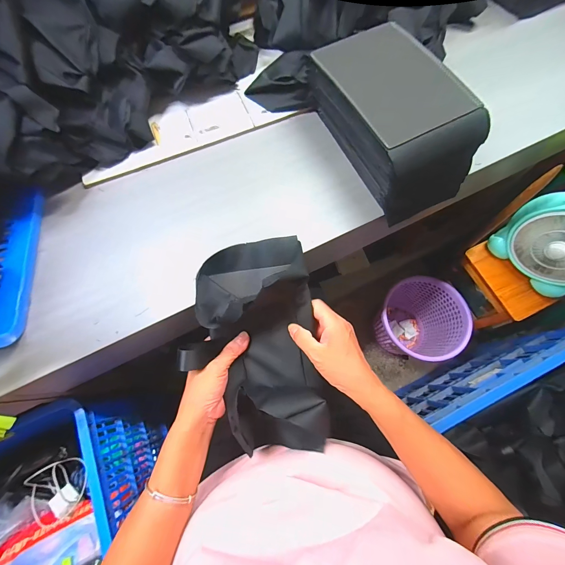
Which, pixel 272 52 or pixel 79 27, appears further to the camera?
pixel 272 52

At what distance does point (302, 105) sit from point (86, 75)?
1.234ft

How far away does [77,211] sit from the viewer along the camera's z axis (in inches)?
18.93

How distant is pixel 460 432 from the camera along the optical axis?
580mm

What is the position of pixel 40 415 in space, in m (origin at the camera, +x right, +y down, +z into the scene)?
(-0.454, 0.250, 0.504)

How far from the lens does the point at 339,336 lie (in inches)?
12.98

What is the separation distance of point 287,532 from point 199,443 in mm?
137

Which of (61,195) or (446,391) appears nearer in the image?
(61,195)

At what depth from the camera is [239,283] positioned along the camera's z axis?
1.227 ft

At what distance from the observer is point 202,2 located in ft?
1.506

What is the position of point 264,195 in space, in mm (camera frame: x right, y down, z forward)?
(-33, -159, 491)

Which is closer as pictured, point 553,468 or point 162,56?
point 162,56

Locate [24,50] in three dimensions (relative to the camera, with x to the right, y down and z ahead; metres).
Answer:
(-0.394, -0.353, 0.411)

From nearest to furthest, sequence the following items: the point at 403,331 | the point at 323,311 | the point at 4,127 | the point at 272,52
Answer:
the point at 323,311
the point at 4,127
the point at 272,52
the point at 403,331

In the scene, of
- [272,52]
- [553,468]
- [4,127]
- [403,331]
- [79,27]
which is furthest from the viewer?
[403,331]

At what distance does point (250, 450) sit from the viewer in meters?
0.352

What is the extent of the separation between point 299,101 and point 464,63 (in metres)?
0.388

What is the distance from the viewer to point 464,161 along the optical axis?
432mm

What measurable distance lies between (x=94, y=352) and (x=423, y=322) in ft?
3.445

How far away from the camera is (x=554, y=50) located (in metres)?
0.582

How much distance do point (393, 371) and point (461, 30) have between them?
1.033 metres

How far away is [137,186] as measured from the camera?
1.610ft

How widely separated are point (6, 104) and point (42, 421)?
21.55 inches
